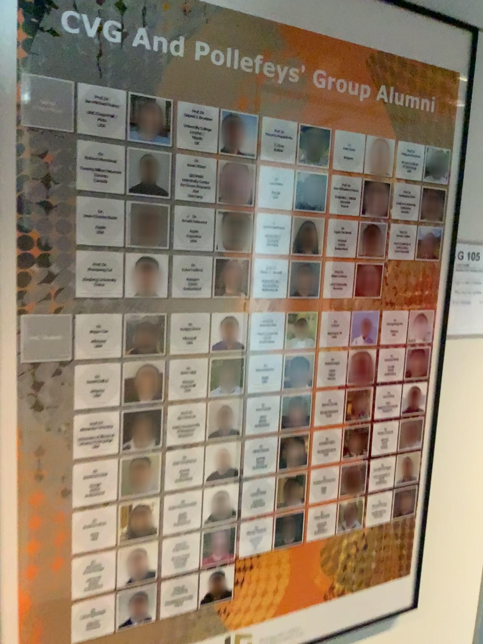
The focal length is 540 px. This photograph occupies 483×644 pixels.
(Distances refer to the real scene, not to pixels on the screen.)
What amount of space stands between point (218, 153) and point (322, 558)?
2.71 feet

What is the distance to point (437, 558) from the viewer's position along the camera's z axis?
1317mm

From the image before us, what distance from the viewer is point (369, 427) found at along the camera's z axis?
1123 mm

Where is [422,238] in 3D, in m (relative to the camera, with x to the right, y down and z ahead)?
(0.38, -0.16, 1.12)

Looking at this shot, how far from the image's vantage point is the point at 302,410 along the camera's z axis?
104 cm

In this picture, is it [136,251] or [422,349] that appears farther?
[422,349]

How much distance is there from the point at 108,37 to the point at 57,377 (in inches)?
19.9

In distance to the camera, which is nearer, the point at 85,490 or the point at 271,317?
the point at 85,490

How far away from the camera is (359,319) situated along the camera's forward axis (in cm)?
107

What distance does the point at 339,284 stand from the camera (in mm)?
1036

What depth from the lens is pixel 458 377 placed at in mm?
1222

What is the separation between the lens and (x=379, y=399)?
1.13 meters

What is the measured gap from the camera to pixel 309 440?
1.05 metres

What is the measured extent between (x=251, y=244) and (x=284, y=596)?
0.70m

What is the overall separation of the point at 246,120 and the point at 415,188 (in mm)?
402

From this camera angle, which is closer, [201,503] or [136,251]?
[136,251]

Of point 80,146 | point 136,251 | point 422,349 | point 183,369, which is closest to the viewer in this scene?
point 80,146

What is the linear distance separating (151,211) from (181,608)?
70 centimetres

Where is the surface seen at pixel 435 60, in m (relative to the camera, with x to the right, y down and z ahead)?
(0.39, -0.51, 1.08)

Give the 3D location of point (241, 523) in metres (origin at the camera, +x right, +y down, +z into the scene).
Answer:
(0.00, 0.39, 1.01)

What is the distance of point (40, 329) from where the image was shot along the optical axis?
794 millimetres

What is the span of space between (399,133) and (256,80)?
33 centimetres

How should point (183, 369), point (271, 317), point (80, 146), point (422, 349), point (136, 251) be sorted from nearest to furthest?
point (80, 146), point (136, 251), point (183, 369), point (271, 317), point (422, 349)
